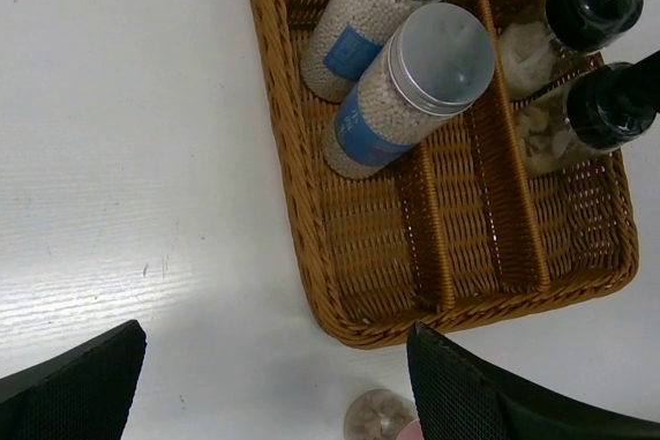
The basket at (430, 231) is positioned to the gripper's right.
